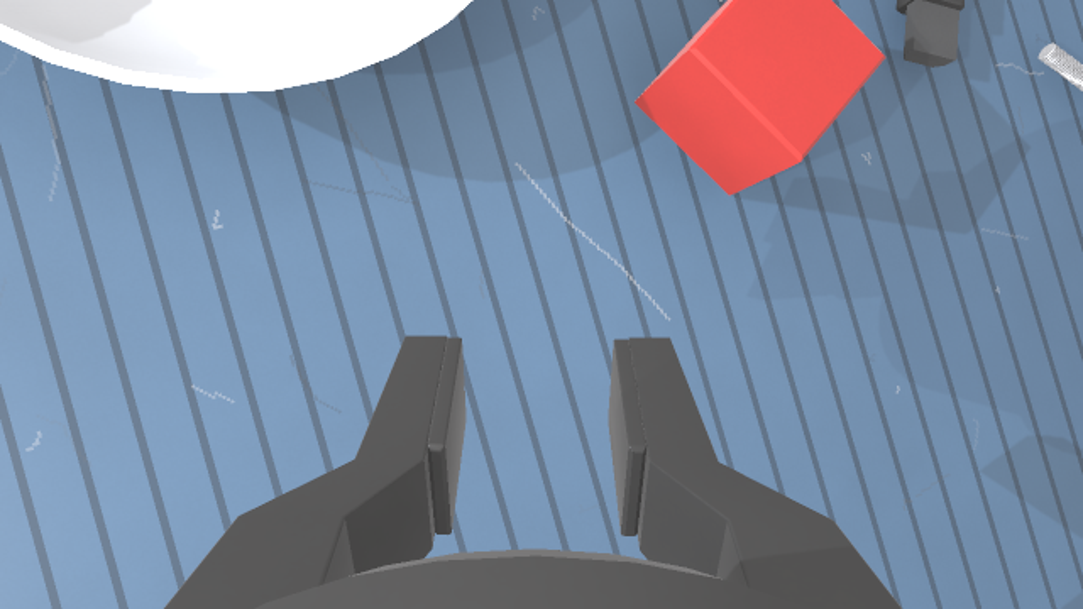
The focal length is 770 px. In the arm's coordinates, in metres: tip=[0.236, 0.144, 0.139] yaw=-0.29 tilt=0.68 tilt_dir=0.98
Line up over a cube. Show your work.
Cube: at (760, 87)
Going straight down, the gripper lands at: (456, 377)
Offset right in the picture ≈ 0.067 m
Offset up in the picture ≈ 0.070 m
Picture right, in the arm's axes = (cos(yaw), sin(yaw)) = (cos(-0.29), sin(-0.29)) = (0.958, -0.286)
Picture up, in the arm's axes = (-sin(yaw), cos(yaw)) = (0.286, 0.958)
Move = offset right × picture right + offset up × picture up = 0.067 × (0.958, -0.286) + 0.070 × (0.286, 0.958) = (0.084, 0.048) m
Target = tip + move = (0.236, 0.144) + (0.084, 0.048) = (0.320, 0.192) m
Length of the move = √(0.084² + 0.048²) = 0.097 m
Lined up already (within 0.02 m)? 0.097 ≥ 0.02, so no
